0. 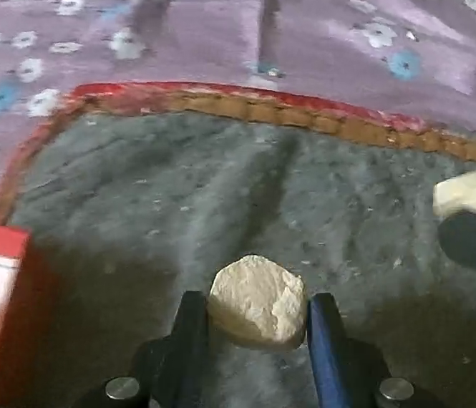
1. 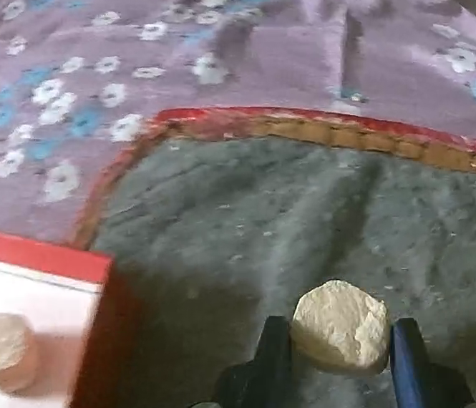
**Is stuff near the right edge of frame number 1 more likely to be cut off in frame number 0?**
no

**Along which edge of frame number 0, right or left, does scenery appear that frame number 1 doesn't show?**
right

